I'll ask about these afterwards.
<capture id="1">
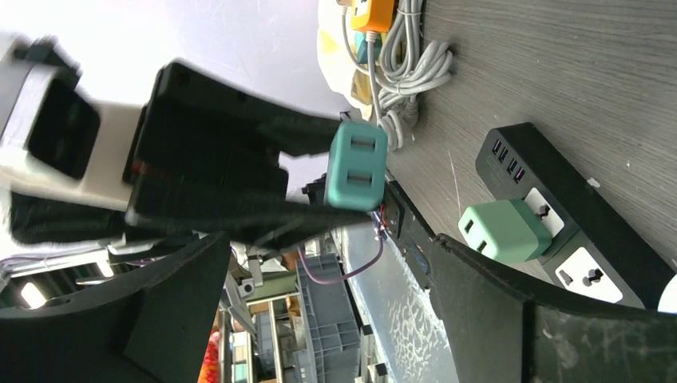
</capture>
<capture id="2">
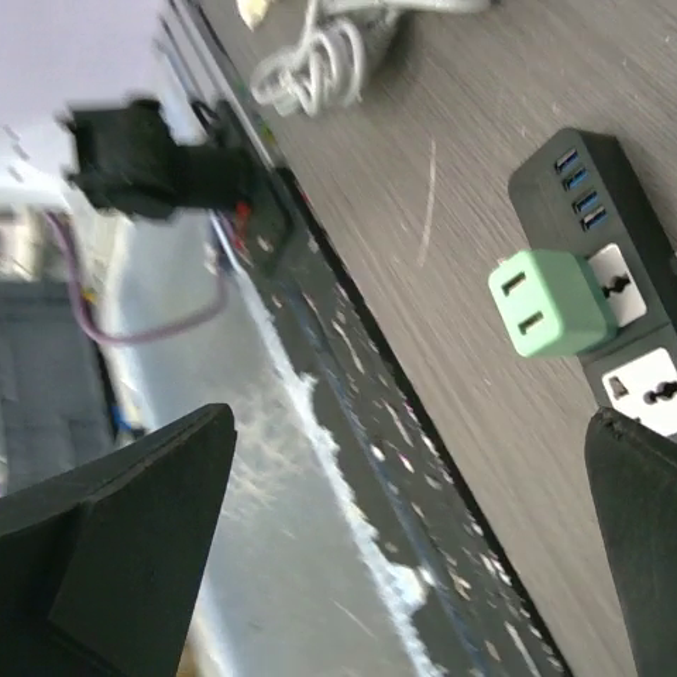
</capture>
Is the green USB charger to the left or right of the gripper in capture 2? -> right
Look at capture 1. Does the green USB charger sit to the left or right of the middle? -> right
